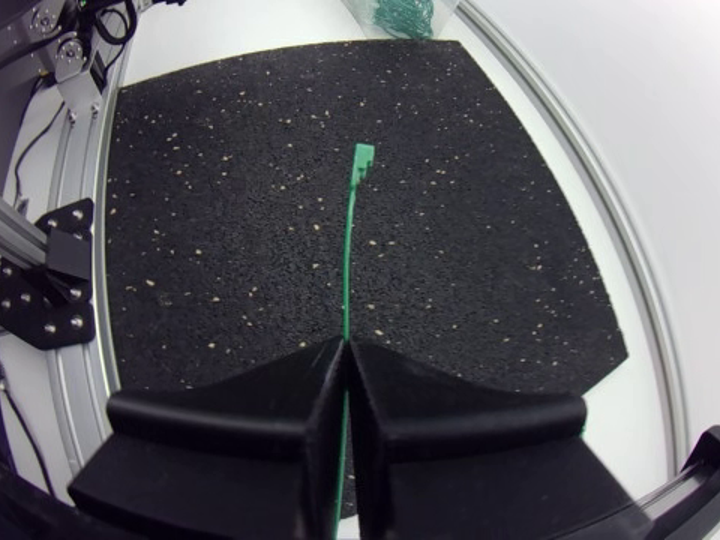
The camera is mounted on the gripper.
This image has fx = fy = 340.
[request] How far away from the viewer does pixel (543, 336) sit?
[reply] 13.7in.
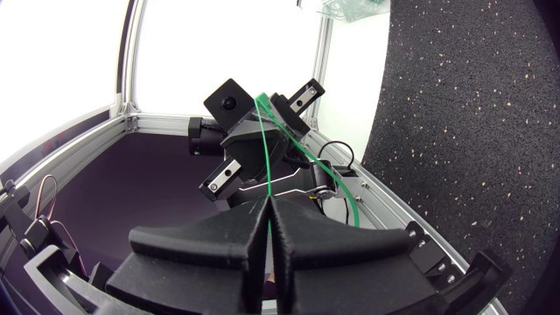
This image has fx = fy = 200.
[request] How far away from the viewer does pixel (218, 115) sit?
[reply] 8.4in.
